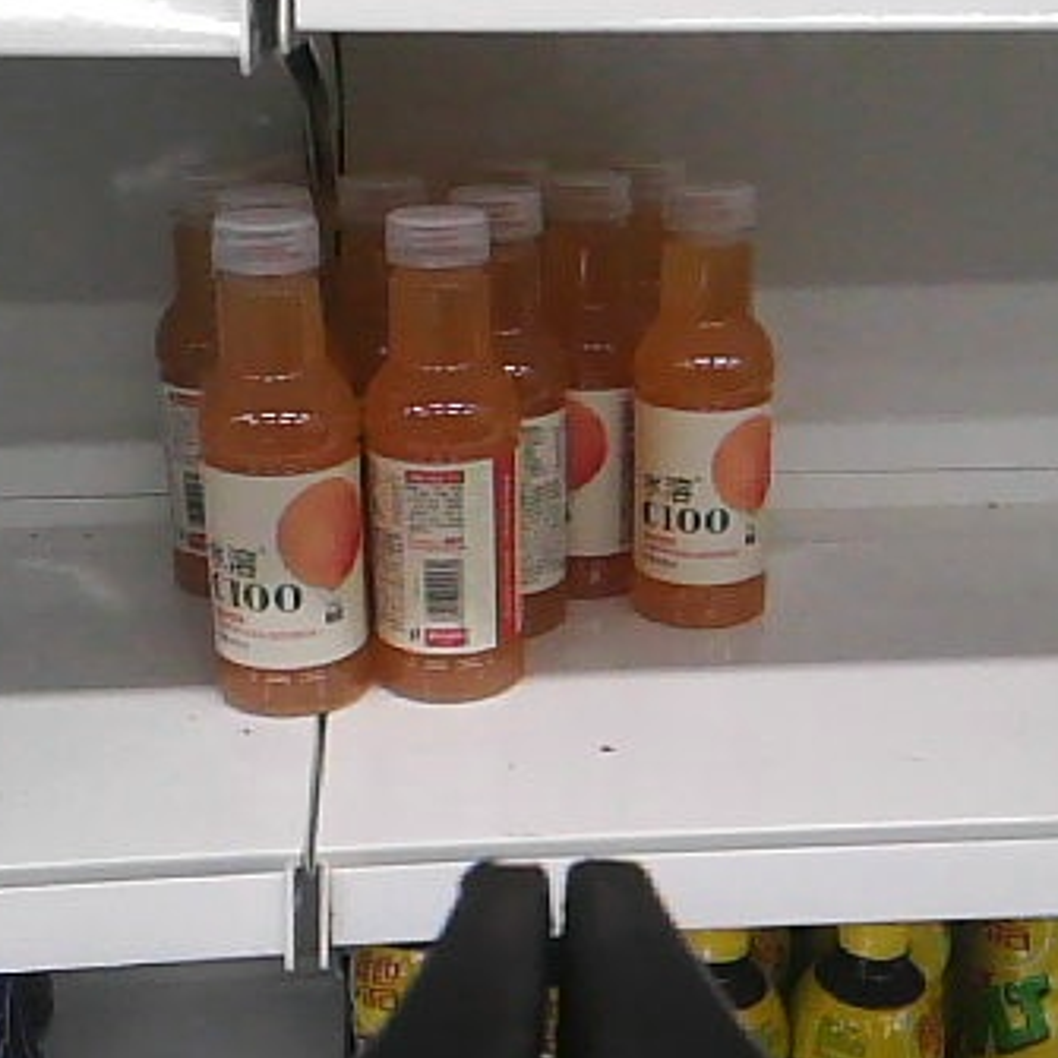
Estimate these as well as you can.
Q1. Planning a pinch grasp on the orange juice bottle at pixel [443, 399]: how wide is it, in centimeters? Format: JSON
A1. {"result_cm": 5.8}

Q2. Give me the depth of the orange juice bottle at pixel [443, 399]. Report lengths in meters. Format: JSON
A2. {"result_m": 0.609}

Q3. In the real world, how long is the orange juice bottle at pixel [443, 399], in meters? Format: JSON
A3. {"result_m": 0.198}

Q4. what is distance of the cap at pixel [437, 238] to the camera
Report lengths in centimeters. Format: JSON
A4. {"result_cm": 59.4}

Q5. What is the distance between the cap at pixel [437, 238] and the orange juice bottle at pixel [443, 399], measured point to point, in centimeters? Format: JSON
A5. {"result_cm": 6.1}

